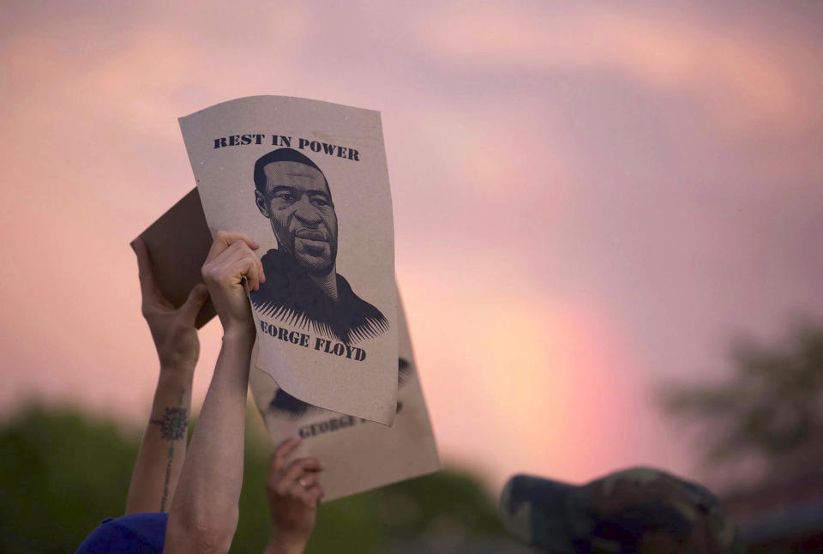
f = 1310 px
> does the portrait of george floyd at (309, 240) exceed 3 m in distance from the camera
No.
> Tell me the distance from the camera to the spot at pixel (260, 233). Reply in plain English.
The spot at pixel (260, 233) is at a depth of 1.68 m.
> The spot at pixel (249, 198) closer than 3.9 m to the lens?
Yes.
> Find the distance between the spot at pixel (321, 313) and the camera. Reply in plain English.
The depth of the spot at pixel (321, 313) is 1.67 m.
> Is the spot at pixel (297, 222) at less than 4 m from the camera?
Yes.
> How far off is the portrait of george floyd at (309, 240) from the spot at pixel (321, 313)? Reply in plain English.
The vector from the spot at pixel (321, 313) to the portrait of george floyd at (309, 240) has a length of 0.10 m.
